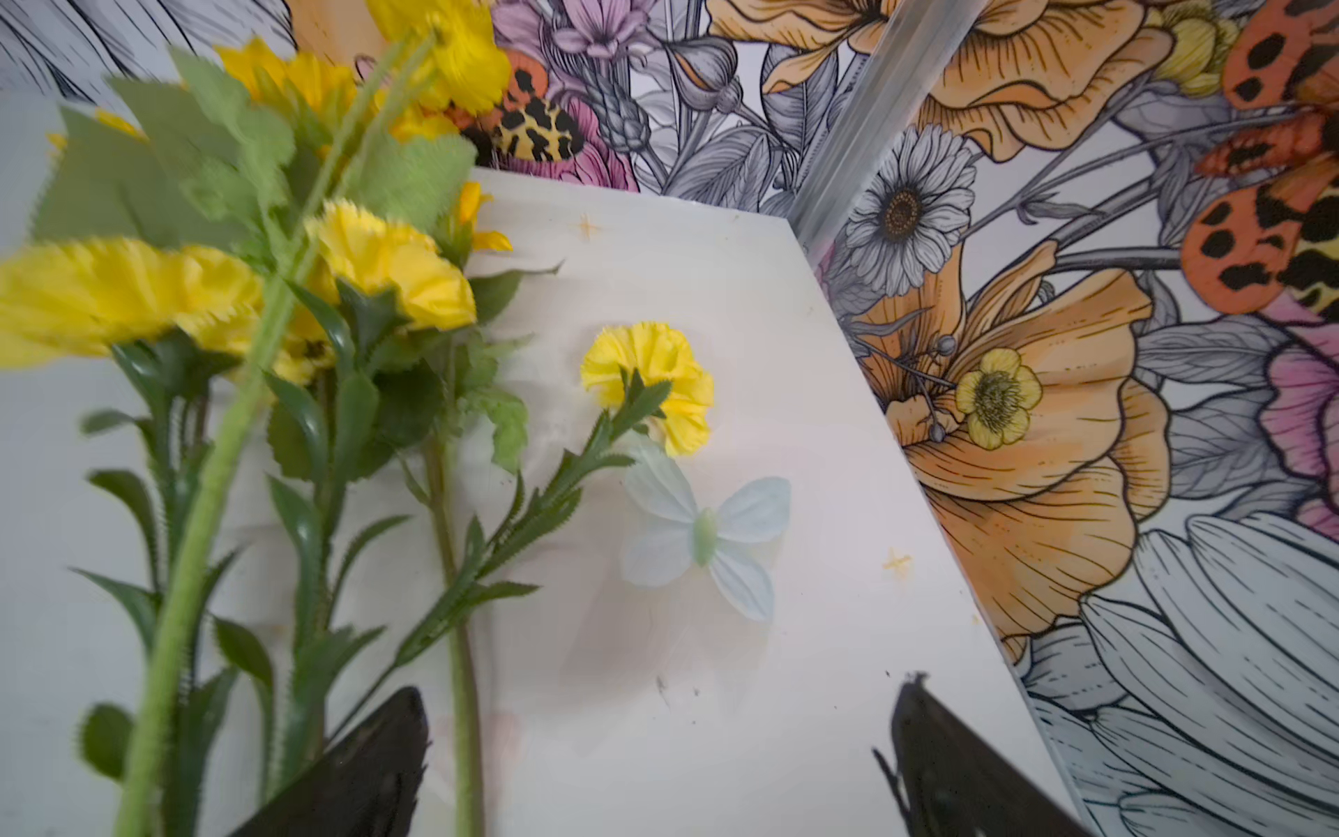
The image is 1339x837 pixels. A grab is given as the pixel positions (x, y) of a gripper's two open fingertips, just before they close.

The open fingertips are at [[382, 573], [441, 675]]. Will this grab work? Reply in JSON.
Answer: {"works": false, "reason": "off_balance"}

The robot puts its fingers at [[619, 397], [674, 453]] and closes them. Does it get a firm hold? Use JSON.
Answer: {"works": false, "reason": "finger_hits_object"}

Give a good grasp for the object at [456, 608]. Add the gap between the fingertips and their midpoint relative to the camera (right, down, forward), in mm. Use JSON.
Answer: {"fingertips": [[529, 472], [590, 544]], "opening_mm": 46, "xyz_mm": [-48, 32, 229]}

